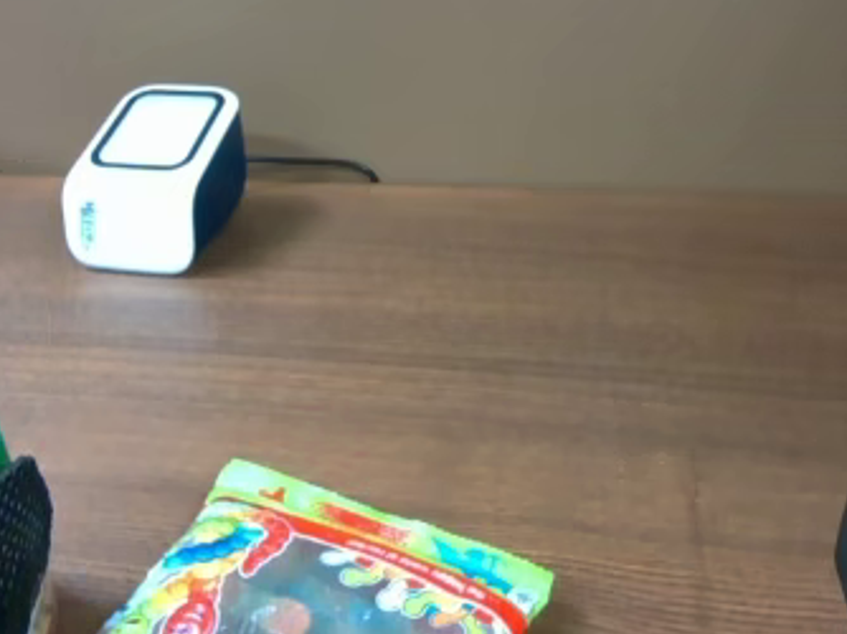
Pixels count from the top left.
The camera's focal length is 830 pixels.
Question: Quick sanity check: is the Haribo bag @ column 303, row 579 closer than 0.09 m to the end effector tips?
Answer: No.

